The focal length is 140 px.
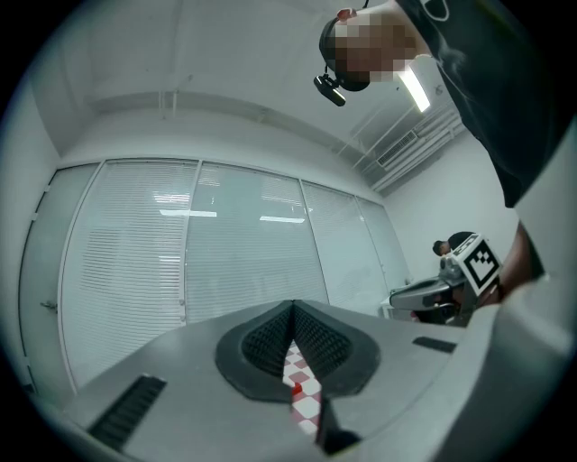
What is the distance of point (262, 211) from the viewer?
47.25 inches

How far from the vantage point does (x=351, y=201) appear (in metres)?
2.070

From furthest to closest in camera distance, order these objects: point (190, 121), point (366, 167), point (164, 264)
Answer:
point (366, 167), point (190, 121), point (164, 264)

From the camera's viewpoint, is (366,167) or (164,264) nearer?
(164,264)

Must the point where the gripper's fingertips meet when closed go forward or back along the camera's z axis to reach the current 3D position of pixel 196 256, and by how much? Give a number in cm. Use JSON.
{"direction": "forward", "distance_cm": 69.4}

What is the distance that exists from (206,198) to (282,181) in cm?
83.8

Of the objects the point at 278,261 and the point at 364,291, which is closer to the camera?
the point at 278,261

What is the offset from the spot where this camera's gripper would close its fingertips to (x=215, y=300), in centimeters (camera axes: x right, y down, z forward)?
(-48.3, 37.8, 63.7)

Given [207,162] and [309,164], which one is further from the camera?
[309,164]

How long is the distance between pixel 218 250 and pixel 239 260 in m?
0.163

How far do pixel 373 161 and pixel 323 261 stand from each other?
3023 mm

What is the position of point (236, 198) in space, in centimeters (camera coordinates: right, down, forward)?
(-46.8, -29.2, 113.0)

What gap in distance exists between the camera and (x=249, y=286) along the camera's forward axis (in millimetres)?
881

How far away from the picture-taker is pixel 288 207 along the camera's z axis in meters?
1.356

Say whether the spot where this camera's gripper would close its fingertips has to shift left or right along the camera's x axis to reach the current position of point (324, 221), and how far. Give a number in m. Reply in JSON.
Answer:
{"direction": "right", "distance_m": 0.384}

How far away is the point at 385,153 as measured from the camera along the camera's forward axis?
8.300 feet

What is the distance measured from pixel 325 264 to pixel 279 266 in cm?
46.8

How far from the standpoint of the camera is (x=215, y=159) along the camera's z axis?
1.193 meters

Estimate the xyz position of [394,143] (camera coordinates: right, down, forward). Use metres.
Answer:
(2.362, -2.001, 2.303)

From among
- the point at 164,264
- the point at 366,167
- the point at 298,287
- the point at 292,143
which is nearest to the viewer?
the point at 164,264

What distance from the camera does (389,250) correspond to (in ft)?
6.754

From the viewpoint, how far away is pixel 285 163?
1.704 meters

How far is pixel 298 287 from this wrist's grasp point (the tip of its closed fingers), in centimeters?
100.7

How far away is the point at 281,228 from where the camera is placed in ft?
3.966

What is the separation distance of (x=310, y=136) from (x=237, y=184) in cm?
203.4

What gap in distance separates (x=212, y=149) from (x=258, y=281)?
145.9 cm

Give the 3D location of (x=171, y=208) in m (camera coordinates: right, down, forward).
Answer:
(-0.901, -0.178, 0.837)
